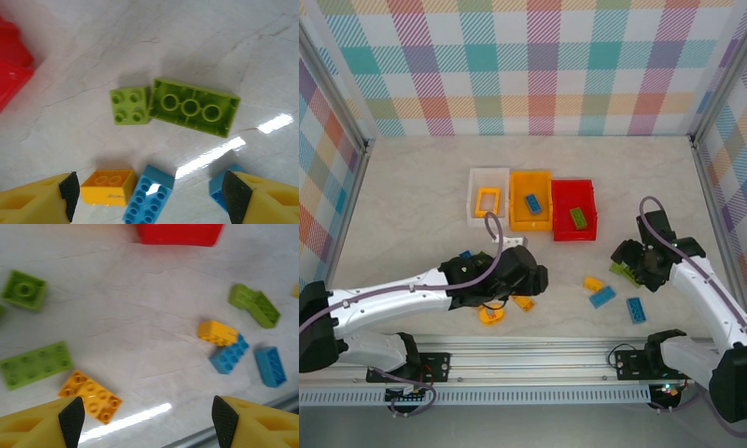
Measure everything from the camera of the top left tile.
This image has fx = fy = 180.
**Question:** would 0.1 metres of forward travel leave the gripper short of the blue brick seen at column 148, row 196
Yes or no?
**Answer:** no

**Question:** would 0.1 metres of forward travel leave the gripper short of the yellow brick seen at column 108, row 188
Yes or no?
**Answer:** no

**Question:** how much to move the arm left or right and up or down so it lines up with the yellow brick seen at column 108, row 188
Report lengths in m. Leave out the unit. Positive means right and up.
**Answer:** (-0.038, -0.065)

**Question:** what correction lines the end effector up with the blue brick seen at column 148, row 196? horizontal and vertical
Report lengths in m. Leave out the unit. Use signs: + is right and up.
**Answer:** (0.000, -0.076)

